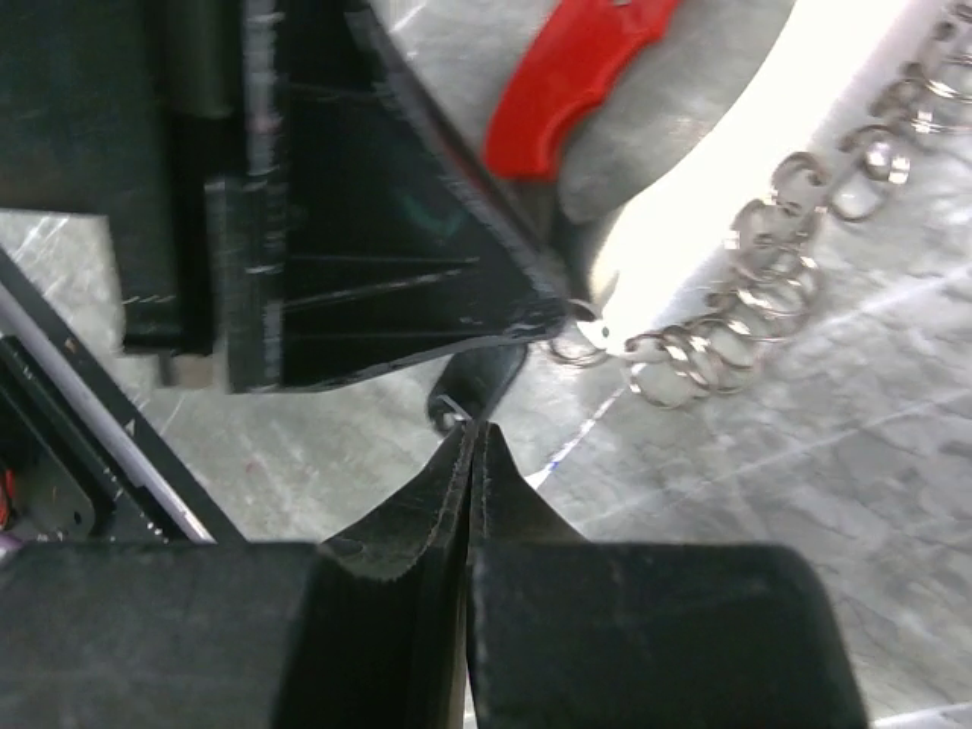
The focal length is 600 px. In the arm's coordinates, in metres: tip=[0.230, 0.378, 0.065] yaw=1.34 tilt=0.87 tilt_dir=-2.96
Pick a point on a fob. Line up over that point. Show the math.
Fob: pixel (483, 383)
Spot straight below the gripper: (550, 404)
Gap right in the picture: about -0.024 m
Gap up in the picture: about 0.006 m
Picture right, in the arm's axes = (cos(yaw), sin(yaw)) = (cos(1.34), sin(1.34)) = (0.229, 0.973)
Picture up, in the arm's axes = (-sin(yaw), cos(yaw)) = (-0.973, 0.229)
Move = gap right * picture right + gap up * picture up = -0.024 * (0.229, 0.973) + 0.006 * (-0.973, 0.229) = (-0.011, -0.022) m
Target = tip + move = (0.230, 0.378) + (-0.011, -0.022) = (0.219, 0.356) m
Length of the move = sqrt((-0.011)^2 + (-0.022)^2) = 0.025 m
Lined up before moving (within 0.02 m)? 0.025 >= 0.02, so no
